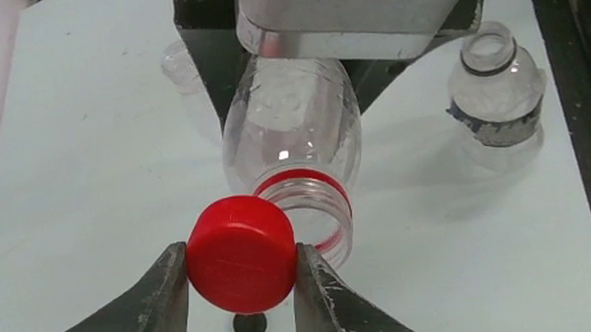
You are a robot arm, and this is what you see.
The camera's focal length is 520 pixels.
Input: To tow the bottle at (498, 84) farther from the small round red plastic cap at (241, 247), which way should the robot drag it, left or right?
Output: right
Input: Which of the two gets the smaller horizontal pixel coordinate, the bottle at (498, 84) or the small round red plastic cap at (241, 247)?
Output: the small round red plastic cap
Input: Is a small cleared corner of the counter enough for the bottle at (498, 84) if it's enough for the small round red plastic cap at (241, 247)?
Output: no
Input: Does the bottle at (498, 84) need a bigger clear spot on the shelf than the small round red plastic cap at (241, 247) before the robot sets it down?
Output: yes
